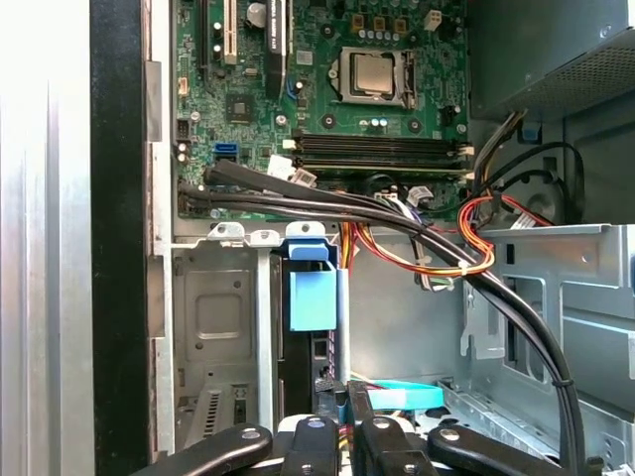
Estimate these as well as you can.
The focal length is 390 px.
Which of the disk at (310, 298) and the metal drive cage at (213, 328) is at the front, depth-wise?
disk
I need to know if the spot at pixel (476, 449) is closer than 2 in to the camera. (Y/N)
N
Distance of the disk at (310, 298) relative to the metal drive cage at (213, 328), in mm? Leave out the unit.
169
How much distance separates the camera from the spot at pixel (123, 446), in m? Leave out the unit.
0.142
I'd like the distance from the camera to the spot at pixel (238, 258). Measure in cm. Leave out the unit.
31.8
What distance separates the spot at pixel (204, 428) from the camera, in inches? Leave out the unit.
9.3
